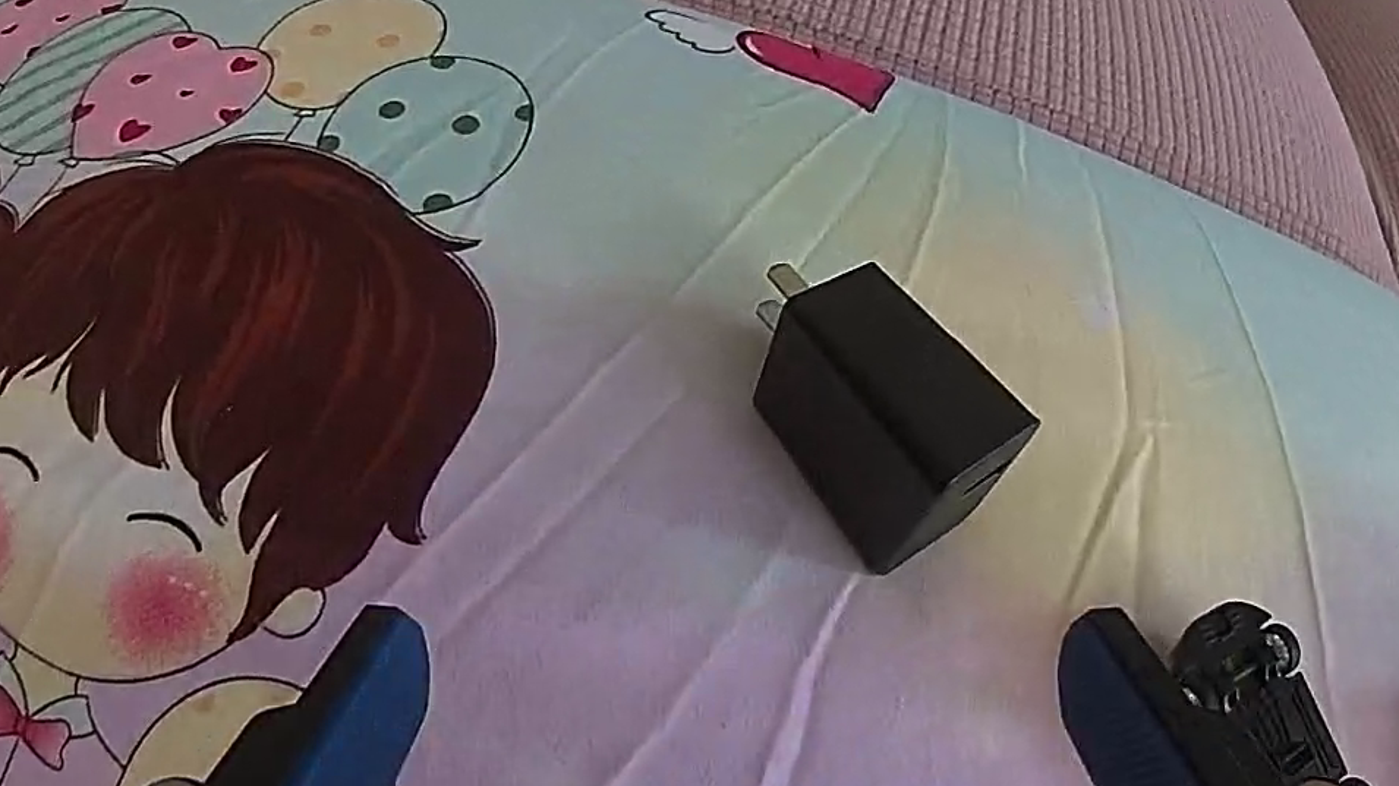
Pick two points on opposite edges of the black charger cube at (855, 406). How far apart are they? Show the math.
True span ≈ 4.3 cm
Edges: (797, 466), (938, 323)
Apparent span = √((938 - 797)² + (466 - 323)²) = 201 px
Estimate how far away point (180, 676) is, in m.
0.15
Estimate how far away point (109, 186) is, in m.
0.20
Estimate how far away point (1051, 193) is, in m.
0.27
